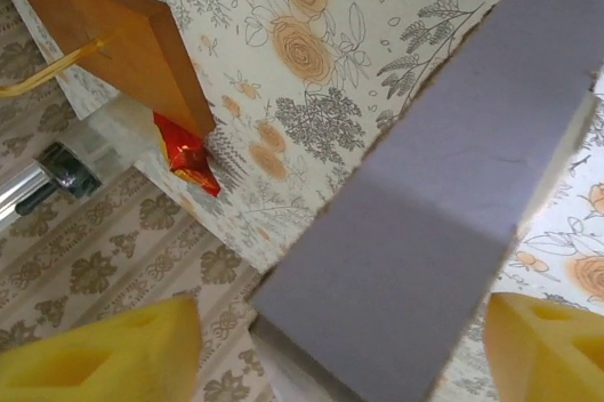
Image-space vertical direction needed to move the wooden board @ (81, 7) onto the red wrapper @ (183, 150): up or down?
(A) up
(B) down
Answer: B
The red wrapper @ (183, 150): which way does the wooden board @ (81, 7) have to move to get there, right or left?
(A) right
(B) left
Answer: A
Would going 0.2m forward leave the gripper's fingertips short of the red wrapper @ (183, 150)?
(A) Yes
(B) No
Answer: A
